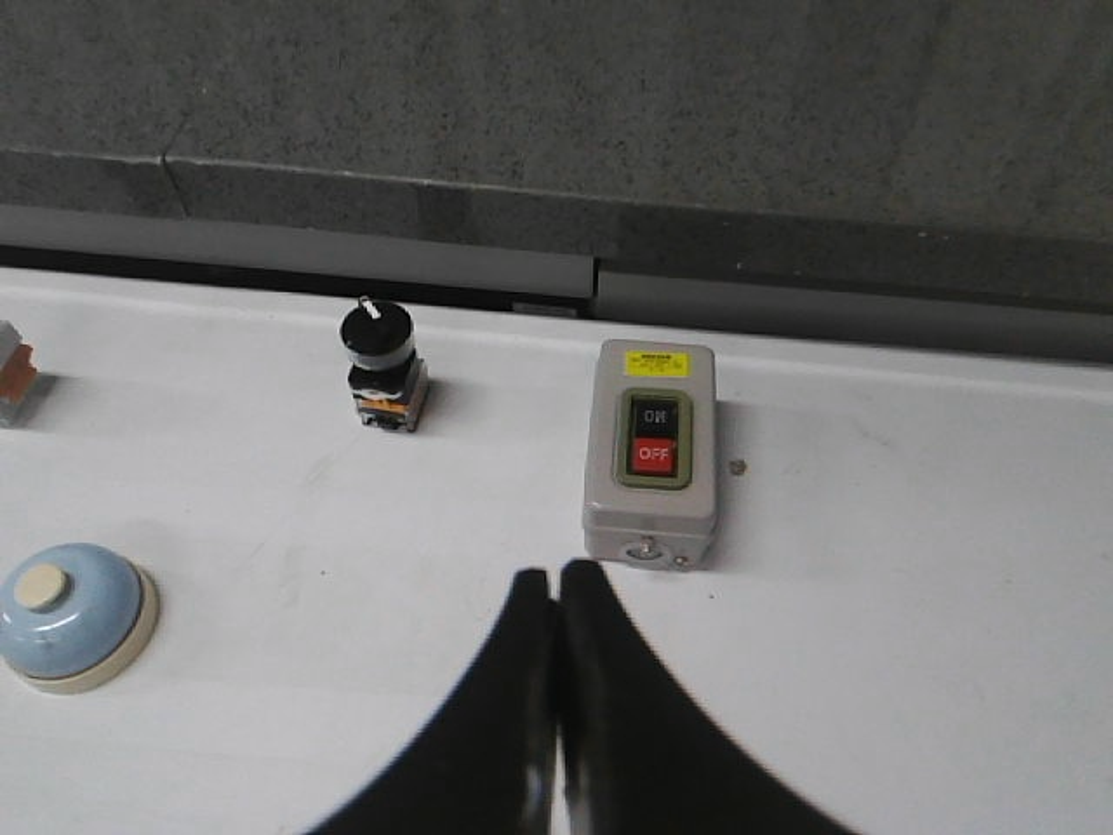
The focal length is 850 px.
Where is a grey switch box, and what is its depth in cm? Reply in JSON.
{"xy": [651, 512], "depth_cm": 36.7}
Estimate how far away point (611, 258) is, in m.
0.450
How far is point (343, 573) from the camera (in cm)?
40.3
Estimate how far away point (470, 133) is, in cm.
45.6
